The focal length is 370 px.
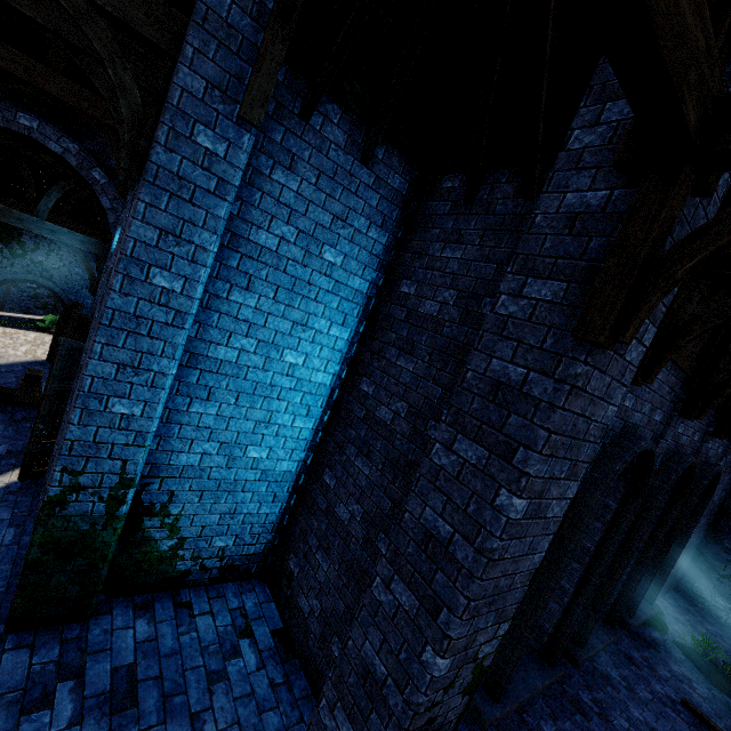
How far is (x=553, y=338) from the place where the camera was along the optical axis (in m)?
2.96

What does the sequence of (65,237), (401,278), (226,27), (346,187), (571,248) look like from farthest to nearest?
(65,237)
(401,278)
(346,187)
(226,27)
(571,248)

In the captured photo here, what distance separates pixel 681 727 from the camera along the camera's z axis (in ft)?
22.5

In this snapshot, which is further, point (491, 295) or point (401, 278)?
point (401, 278)

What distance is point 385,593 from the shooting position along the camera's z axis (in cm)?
366

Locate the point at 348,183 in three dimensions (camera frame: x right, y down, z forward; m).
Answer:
(-0.22, -2.46, 4.94)

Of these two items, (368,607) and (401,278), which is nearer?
(368,607)

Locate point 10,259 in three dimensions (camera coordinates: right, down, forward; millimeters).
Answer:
(-15843, -4720, 16328)

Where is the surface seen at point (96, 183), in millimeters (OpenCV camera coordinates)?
(-7336, -4969, 9969)

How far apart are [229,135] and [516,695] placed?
8.18 meters

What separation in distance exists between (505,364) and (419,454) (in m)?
1.67

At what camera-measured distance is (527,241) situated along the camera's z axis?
3.36 metres

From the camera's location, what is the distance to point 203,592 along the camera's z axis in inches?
224

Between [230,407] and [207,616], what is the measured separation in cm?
312

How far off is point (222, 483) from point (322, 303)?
3022 millimetres

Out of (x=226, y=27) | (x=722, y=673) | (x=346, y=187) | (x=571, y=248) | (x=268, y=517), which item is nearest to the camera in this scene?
(x=571, y=248)

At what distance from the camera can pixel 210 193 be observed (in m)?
3.86

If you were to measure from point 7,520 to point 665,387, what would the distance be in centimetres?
1011

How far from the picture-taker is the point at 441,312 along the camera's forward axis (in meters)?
4.64

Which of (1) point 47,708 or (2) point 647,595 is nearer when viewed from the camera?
(1) point 47,708

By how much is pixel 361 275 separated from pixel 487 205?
6.43 ft

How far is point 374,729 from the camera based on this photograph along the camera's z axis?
134 inches

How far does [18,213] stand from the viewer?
32.8ft
